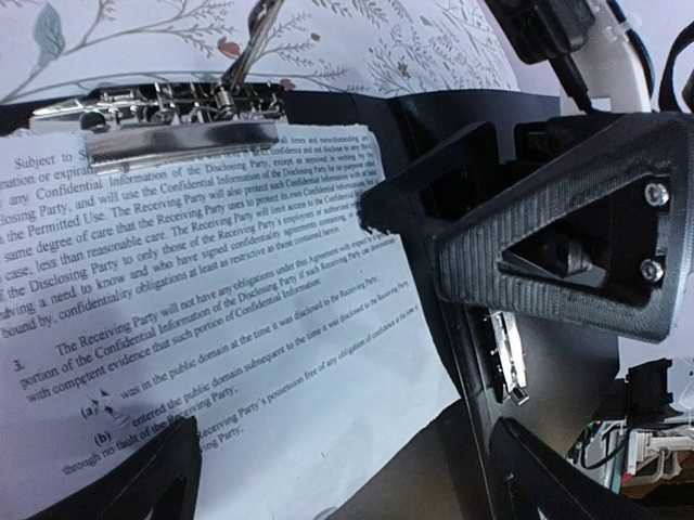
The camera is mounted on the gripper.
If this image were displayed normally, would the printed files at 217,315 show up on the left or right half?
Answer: left
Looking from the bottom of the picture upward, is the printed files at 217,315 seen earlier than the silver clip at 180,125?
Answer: yes
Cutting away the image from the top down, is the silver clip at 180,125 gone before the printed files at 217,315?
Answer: yes
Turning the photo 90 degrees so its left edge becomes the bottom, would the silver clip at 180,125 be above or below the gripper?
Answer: below
